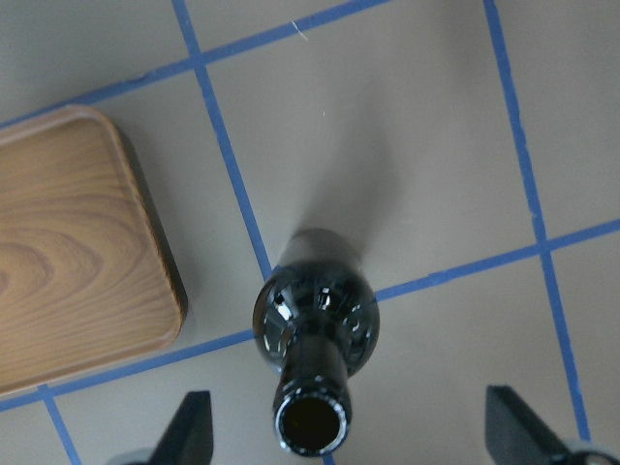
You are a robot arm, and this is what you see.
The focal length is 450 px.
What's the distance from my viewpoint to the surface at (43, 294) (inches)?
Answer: 16.2
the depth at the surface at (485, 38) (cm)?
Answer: 36.9
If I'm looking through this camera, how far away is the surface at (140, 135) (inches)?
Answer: 15.3
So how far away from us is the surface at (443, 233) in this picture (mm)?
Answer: 398
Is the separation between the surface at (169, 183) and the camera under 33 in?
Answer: Yes
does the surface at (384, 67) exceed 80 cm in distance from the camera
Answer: No
